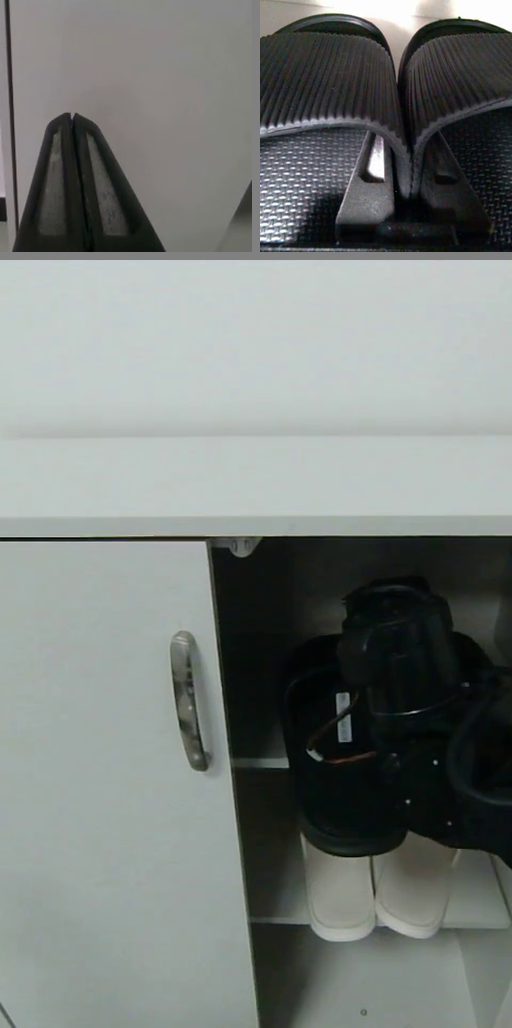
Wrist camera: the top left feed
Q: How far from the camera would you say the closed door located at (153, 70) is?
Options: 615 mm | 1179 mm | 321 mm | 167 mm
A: 321 mm
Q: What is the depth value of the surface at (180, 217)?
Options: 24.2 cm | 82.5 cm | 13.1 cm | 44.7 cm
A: 44.7 cm
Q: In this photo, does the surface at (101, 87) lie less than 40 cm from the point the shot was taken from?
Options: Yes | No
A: Yes
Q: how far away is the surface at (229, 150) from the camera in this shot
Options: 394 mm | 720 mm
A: 394 mm
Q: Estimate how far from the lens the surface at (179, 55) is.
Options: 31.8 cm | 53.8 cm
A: 31.8 cm
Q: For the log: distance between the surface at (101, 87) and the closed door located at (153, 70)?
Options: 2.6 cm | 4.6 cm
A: 4.6 cm
